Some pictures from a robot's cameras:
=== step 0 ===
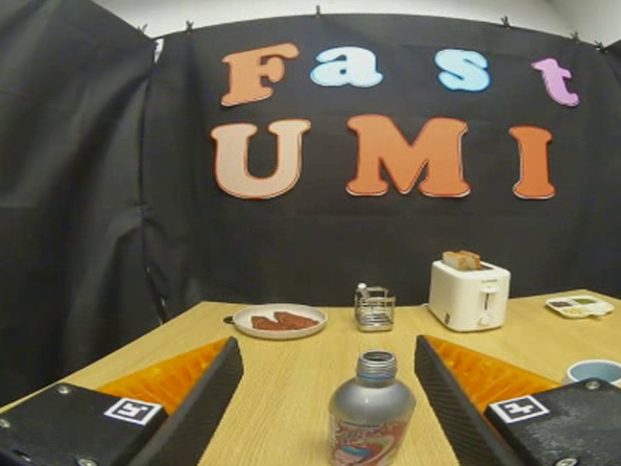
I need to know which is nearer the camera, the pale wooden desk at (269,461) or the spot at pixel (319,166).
the pale wooden desk at (269,461)
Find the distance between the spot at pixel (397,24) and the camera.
0.820 m
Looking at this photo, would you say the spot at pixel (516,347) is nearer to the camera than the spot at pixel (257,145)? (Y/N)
Y
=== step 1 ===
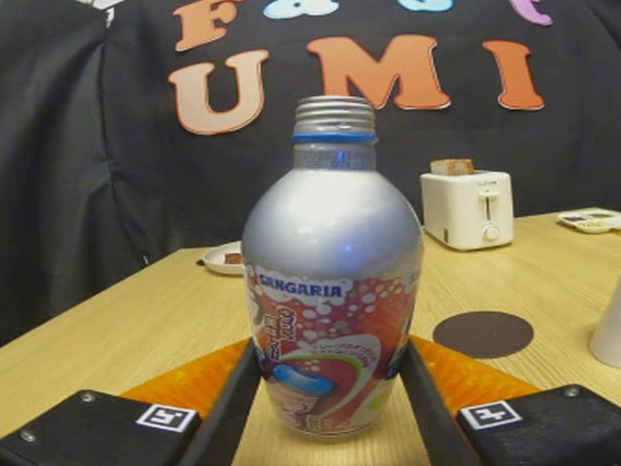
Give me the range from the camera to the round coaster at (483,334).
0.251 m
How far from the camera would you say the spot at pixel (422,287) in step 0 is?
0.864 m
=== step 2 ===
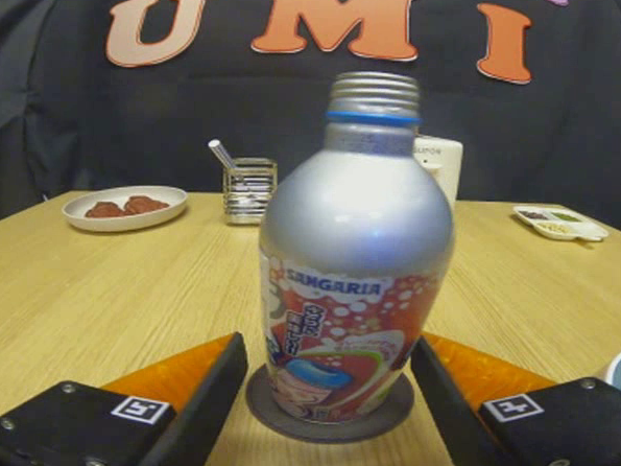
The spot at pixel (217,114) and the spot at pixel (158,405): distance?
0.721 m
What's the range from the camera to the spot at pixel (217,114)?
0.686 m
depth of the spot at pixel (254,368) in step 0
0.516 m
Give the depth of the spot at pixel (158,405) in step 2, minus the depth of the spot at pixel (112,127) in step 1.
-0.737 m
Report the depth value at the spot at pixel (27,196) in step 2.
0.679 m
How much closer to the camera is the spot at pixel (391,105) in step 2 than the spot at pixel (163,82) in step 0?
0.818 m
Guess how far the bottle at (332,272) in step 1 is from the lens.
0.096 m
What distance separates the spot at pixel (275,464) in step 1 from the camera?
0.145 m
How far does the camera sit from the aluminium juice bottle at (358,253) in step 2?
0.099 m
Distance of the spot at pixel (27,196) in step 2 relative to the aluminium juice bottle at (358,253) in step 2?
0.976 m
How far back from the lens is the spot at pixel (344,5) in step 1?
0.639 m
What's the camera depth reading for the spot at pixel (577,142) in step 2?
0.674 m
